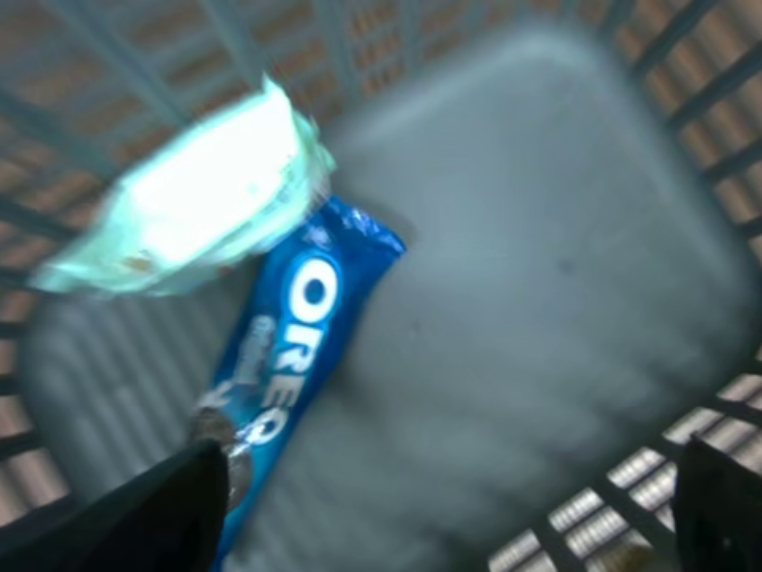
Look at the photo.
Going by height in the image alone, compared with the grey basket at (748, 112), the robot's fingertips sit lower.
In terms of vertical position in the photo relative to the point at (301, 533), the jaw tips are further up.
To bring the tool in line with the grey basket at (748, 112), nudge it right.
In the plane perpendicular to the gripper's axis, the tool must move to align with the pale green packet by 4 inches left and 0 inches up.
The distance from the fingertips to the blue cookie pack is 6 inches.
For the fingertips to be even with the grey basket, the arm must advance 7 inches.
